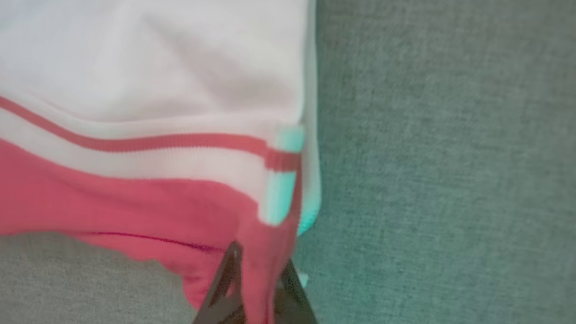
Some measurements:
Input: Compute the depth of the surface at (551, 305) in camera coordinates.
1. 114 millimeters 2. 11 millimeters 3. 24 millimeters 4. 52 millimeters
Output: 1
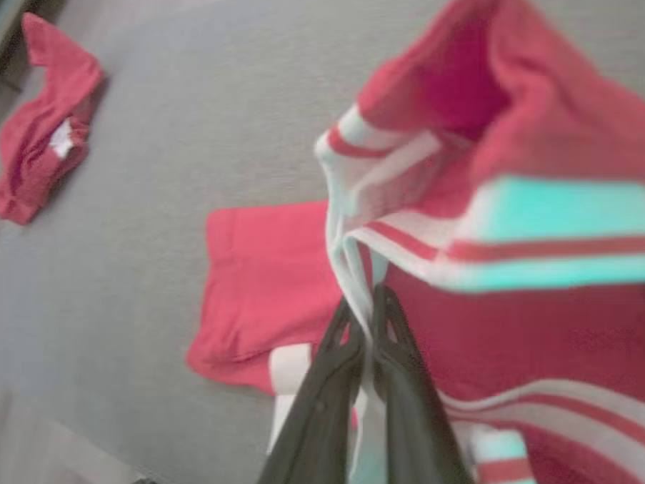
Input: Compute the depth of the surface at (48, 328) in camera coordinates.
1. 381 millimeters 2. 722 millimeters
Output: 1
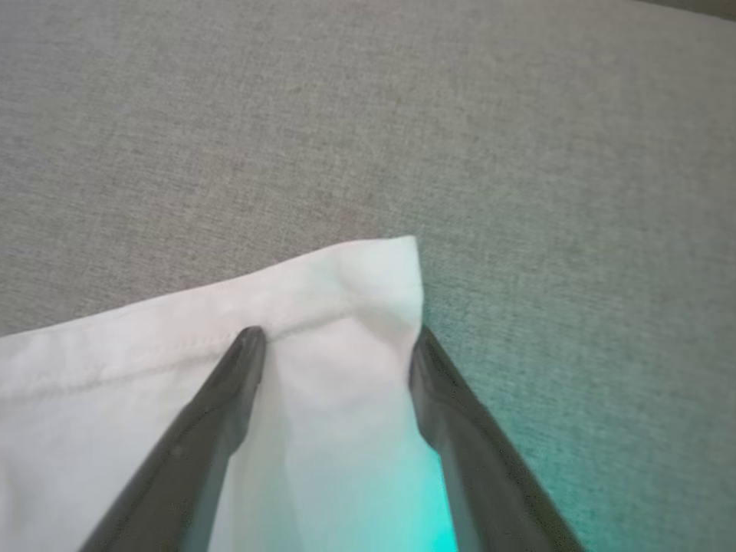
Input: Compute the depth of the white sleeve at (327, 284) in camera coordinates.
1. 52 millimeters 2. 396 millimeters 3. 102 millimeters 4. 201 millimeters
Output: 3
